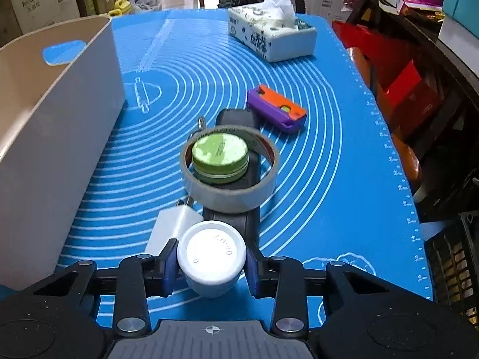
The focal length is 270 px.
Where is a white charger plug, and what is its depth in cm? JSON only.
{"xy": [174, 225], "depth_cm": 18.9}
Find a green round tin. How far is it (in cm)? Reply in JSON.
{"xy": [219, 158], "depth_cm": 22.2}
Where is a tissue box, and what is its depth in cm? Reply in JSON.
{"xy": [272, 32], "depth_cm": 33.3}
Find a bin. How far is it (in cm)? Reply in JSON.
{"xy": [27, 134], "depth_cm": 14.5}
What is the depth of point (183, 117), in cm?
30.7
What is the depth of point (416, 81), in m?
0.564
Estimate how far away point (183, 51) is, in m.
0.404
